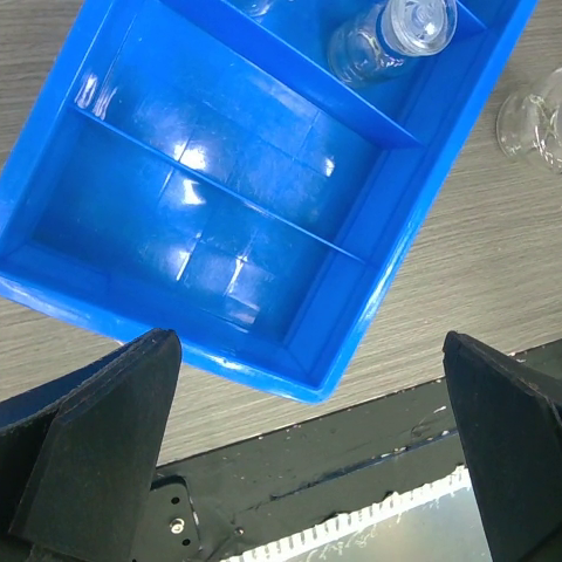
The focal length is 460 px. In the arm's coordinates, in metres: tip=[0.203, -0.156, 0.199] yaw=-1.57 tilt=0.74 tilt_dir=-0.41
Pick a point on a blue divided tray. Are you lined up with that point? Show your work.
Blue divided tray: at (266, 248)
Going straight down, the gripper lands at: (219, 257)
Offset right in the picture ≈ 0.033 m
Offset up in the picture ≈ 0.005 m
Picture right, in the arm's axes = (cos(yaw), sin(yaw)) = (cos(-1.57), sin(-1.57)) = (0.001, -1.000)
Picture up, in the arm's axes = (-sin(yaw), cos(yaw)) = (1.000, 0.001)
Move = offset right × picture right + offset up × picture up = 0.033 × (0.001, -1.000) + 0.005 × (1.000, 0.001) = (0.005, -0.033) m
Goal = tip + move = (0.203, -0.156) + (0.005, -0.033) = (0.208, -0.189) m
Distance to move = √(0.005² + (-0.033)²) = 0.033 m
Lined up (within 0.02 m)? 0.033 ≥ 0.02, so no
